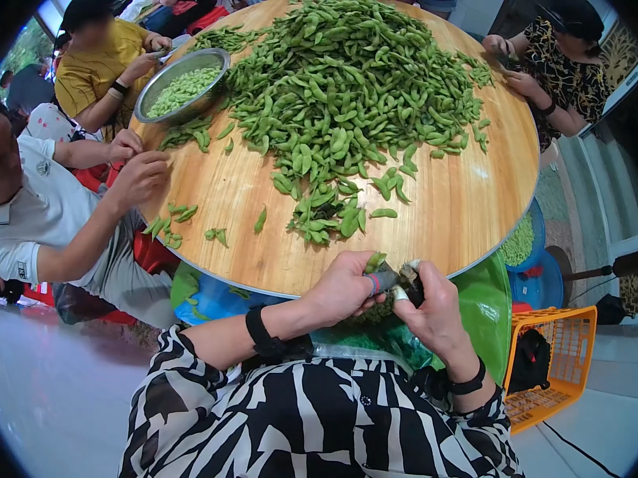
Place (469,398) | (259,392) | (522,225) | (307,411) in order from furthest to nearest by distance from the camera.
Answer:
(522,225)
(469,398)
(259,392)
(307,411)

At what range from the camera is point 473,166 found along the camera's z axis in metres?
0.39

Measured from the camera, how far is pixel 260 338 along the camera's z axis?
0.26 m

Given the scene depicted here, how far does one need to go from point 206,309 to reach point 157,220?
0.684ft

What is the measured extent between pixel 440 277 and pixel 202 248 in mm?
356

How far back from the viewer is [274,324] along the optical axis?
0.26 m

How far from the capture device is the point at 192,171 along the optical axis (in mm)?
412

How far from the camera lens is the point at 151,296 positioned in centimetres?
57.3

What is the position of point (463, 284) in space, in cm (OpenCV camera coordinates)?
(31.0, 9.6, 45.1)

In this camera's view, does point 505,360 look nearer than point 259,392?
No

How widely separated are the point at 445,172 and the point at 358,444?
0.43m

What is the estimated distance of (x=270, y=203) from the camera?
388 millimetres

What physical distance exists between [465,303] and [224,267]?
0.47 meters

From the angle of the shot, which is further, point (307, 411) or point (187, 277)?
point (187, 277)

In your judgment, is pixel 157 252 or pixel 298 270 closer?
pixel 298 270

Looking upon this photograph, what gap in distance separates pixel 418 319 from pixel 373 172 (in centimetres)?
24.7

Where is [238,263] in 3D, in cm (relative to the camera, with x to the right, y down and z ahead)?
(-12.6, 3.8, 36.9)

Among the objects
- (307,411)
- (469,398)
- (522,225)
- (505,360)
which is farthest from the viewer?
(522,225)

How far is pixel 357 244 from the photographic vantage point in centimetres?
36.7

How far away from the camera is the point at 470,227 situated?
1.195ft

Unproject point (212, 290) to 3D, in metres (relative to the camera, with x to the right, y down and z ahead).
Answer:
(-0.219, 0.104, 0.459)

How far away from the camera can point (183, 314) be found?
44.3 cm

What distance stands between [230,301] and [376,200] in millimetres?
350
